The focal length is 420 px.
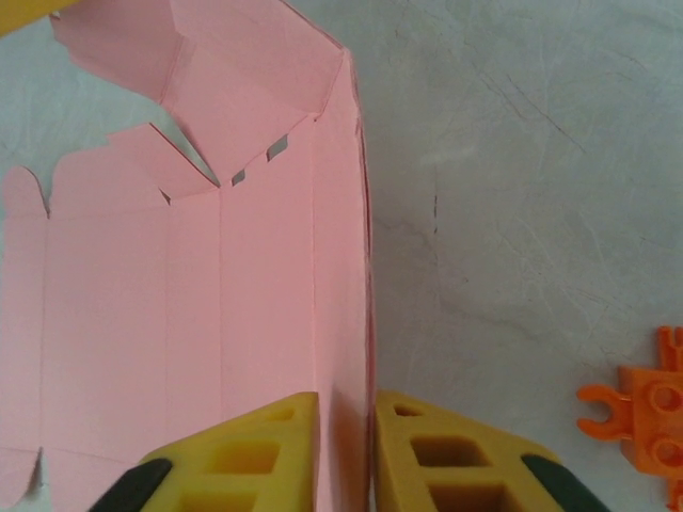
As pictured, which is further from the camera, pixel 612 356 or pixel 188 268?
pixel 188 268

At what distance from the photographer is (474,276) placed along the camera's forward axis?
175 millimetres

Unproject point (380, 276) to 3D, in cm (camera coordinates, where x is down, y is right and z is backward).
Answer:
(0.9, 2.0, -19.0)

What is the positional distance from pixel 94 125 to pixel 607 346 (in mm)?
319

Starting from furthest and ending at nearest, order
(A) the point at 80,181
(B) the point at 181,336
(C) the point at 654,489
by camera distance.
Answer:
(A) the point at 80,181 > (B) the point at 181,336 > (C) the point at 654,489

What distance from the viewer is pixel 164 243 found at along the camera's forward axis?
0.225 m

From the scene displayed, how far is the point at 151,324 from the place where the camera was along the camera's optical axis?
225mm

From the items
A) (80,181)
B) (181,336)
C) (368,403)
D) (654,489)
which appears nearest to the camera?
(368,403)

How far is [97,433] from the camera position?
234 millimetres

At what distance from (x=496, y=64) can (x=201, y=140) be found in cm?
13.6

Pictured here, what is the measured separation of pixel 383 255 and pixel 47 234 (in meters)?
0.223

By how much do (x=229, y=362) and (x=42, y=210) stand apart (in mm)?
183

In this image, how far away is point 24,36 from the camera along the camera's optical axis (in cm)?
33.1

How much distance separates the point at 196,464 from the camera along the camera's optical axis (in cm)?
6.3

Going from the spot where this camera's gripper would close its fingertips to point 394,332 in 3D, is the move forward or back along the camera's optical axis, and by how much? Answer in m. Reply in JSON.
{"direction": "forward", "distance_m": 0.091}

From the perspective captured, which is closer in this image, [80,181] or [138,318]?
[138,318]

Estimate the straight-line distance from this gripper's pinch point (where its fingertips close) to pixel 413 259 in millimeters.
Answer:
104

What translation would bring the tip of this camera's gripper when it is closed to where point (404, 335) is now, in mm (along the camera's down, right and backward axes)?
(-1, 28, -89)

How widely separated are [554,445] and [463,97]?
0.148 meters

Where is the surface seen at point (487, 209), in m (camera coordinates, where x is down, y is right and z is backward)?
(-0.020, 0.064, -0.177)

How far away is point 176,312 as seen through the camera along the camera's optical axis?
0.716 ft

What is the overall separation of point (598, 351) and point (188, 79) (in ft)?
0.616

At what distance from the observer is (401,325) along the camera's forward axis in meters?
0.183

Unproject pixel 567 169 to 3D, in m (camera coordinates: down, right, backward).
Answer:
(-0.036, 0.093, -0.167)

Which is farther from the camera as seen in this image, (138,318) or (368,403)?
(138,318)

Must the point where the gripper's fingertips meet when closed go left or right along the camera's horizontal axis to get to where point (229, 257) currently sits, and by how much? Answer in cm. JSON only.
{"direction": "left", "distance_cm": 5.2}

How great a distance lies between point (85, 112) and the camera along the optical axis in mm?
288
